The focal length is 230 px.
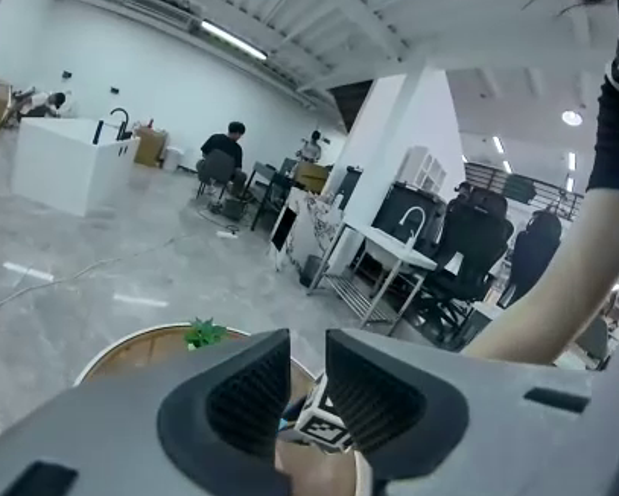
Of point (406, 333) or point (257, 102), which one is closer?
point (406, 333)

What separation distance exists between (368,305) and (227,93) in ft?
14.133

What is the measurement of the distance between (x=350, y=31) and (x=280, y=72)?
2.160 metres

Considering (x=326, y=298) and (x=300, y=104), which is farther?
(x=300, y=104)

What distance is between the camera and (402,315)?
1.690 m

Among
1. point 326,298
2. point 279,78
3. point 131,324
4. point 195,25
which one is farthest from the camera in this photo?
point 279,78

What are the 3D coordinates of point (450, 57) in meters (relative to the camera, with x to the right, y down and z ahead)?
(1.323, -1.701, 1.486)

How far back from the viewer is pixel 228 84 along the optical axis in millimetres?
3526

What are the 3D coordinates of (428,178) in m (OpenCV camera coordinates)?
(1.923, -1.082, 3.365)

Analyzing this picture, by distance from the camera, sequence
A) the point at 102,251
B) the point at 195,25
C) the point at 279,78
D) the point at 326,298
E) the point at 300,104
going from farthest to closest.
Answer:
the point at 300,104 > the point at 279,78 > the point at 195,25 > the point at 326,298 > the point at 102,251

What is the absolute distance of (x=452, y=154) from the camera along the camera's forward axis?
3.795 m

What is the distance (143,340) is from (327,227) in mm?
1839

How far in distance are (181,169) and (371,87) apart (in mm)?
3614

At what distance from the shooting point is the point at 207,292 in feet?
4.515

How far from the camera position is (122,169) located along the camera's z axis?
1856mm

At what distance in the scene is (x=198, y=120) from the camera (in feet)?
11.856

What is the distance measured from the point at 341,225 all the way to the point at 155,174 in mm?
3050

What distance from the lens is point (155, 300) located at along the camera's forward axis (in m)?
1.080

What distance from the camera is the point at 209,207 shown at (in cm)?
277.6

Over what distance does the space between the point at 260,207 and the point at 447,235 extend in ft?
6.773

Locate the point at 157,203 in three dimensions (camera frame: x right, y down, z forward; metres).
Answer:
(-1.637, -0.453, 2.157)

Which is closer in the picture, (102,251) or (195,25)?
(102,251)

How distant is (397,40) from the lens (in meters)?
1.825
